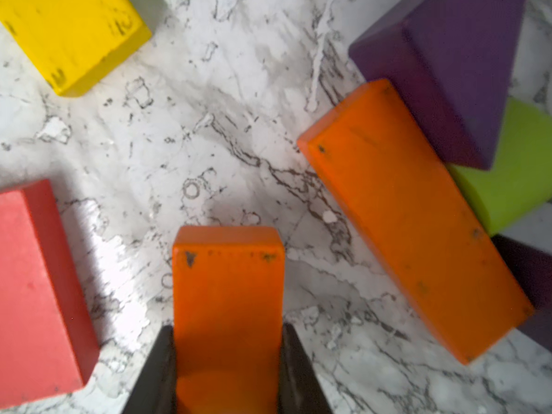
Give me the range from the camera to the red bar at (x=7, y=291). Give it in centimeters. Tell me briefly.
From the viewpoint of this photo, the red bar at (x=7, y=291) is 8.2 centimeters away.

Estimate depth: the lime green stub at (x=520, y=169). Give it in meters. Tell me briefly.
The distance between the lens and the lime green stub at (x=520, y=169) is 0.103 meters.

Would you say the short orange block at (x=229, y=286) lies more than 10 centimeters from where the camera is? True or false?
false

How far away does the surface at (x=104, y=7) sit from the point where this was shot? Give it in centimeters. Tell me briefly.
From the viewpoint of this photo, the surface at (x=104, y=7) is 7.0 centimeters away.

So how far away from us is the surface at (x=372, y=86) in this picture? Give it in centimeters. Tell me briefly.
In camera coordinates, the surface at (x=372, y=86) has a depth of 9.2 centimeters.

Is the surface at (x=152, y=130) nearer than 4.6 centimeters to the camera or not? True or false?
false

